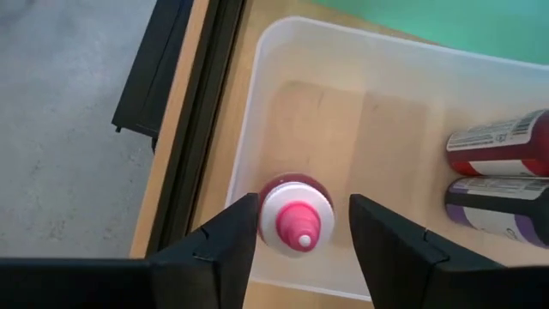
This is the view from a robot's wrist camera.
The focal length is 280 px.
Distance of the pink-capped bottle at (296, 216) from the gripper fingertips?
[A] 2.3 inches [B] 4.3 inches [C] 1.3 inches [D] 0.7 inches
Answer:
D
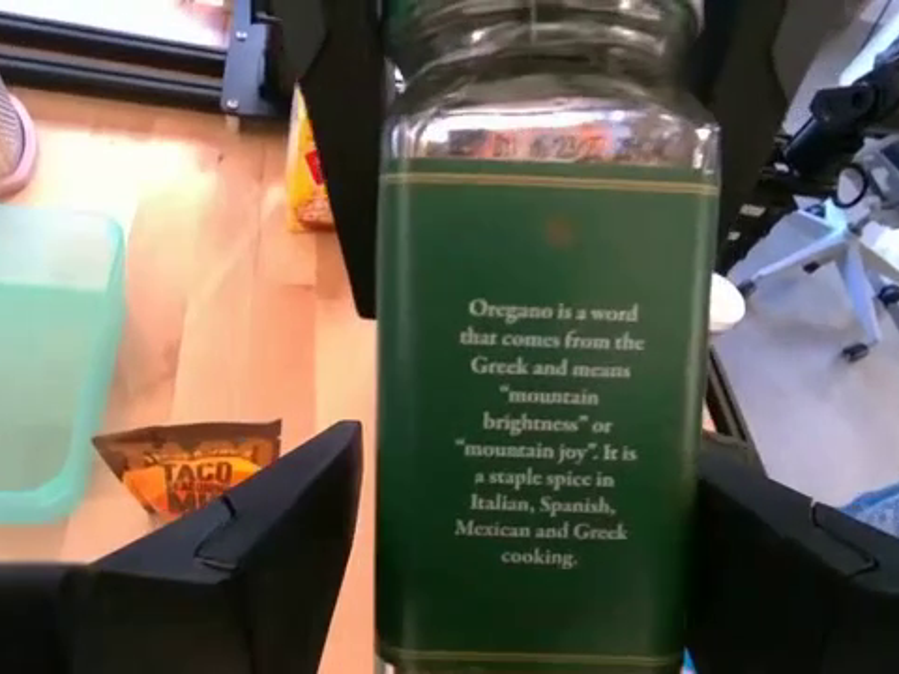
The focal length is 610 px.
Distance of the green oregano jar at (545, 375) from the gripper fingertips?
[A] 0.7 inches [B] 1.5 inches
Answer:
B
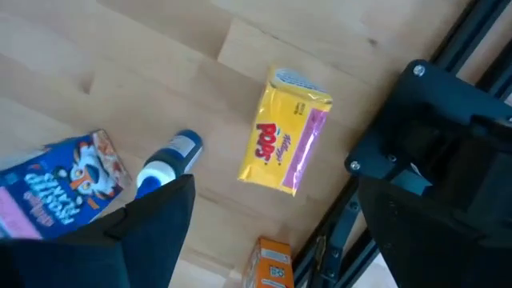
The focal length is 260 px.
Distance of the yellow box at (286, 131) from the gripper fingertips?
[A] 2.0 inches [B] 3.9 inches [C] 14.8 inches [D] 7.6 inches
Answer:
A
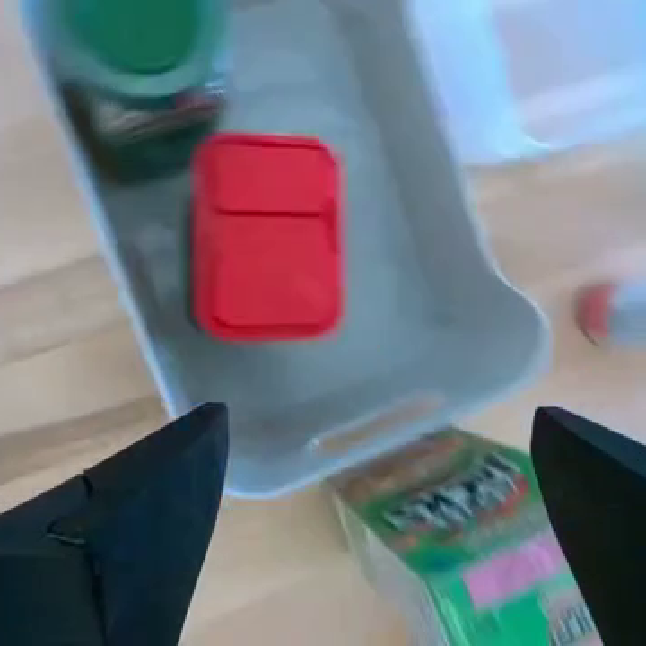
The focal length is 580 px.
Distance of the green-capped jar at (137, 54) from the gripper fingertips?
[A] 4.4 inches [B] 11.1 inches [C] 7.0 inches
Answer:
A
